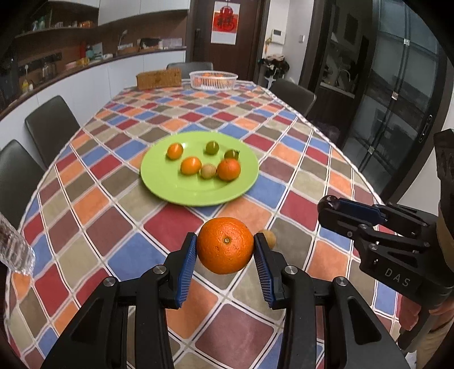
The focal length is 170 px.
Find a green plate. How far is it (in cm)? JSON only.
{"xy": [170, 187], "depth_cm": 27.0}
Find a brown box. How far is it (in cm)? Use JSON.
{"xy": [159, 78], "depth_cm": 74.0}
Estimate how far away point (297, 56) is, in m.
1.440
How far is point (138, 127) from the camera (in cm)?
43.5
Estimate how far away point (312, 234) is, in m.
0.246
